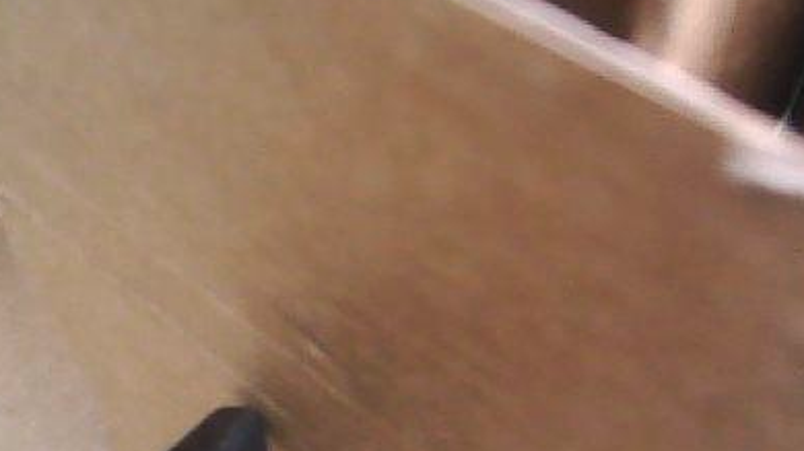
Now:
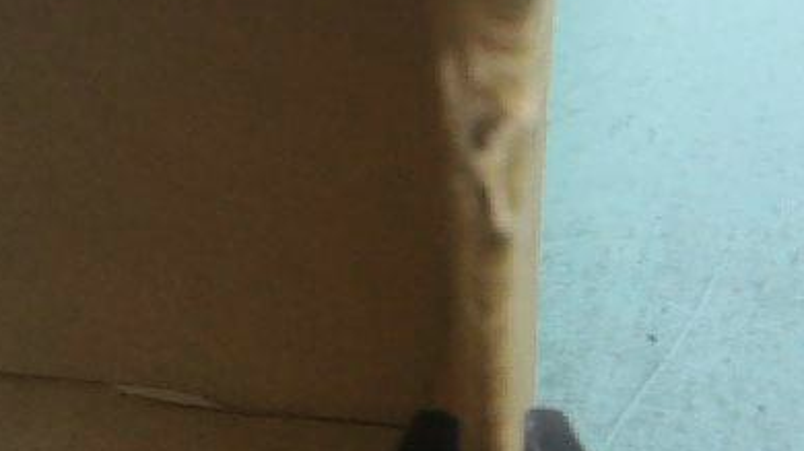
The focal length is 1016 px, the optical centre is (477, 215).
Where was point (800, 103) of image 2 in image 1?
out of view
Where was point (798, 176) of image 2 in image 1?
out of view
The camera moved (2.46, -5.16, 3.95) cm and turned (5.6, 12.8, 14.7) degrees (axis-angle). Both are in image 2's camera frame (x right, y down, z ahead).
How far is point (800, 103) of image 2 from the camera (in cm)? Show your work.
Match in image 1: out of view, so can't triangulate
Depth by eye ≈ 31.4 cm
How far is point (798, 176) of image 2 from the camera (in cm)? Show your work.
Match in image 1: out of view, so can't triangulate
Depth by eye ≈ 29.6 cm
